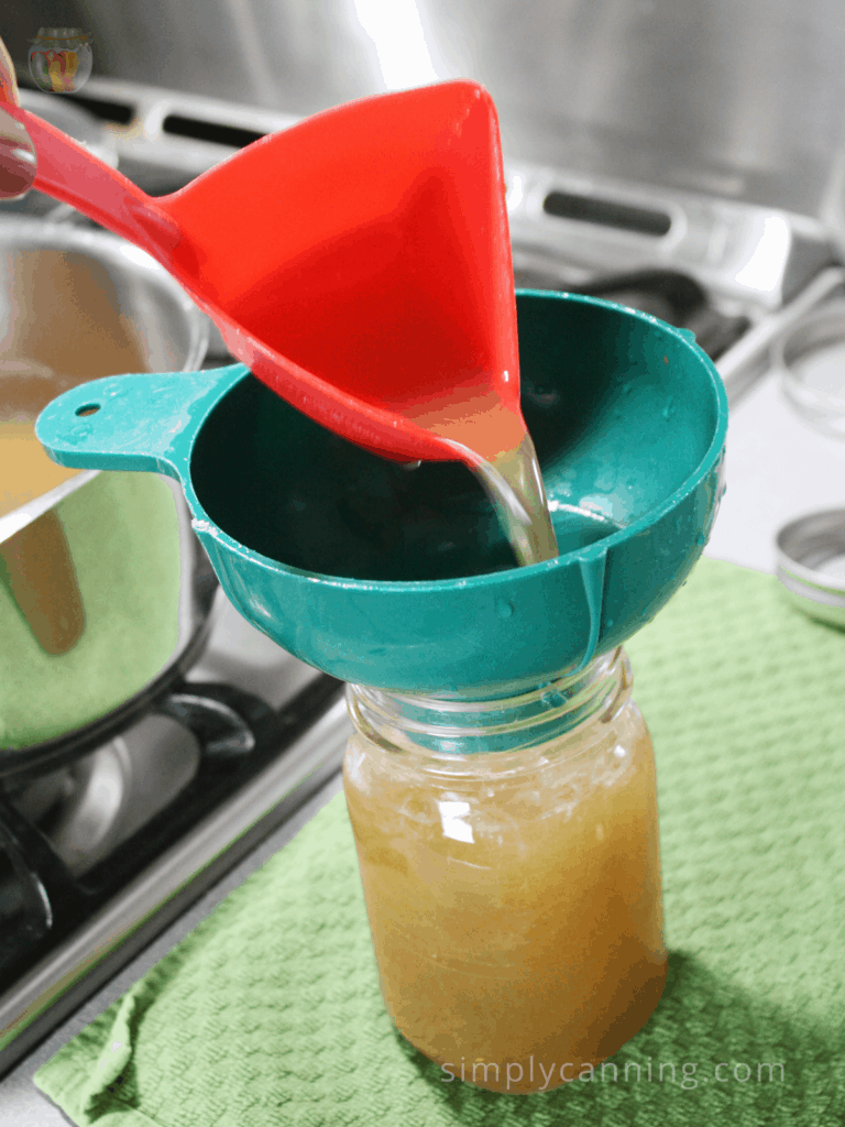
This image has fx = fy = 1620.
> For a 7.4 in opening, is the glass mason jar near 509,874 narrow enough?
yes
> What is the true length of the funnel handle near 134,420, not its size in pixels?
~2.2 in
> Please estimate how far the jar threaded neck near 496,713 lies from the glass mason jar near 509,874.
~2.0 in
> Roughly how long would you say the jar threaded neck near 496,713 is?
~2.6 in
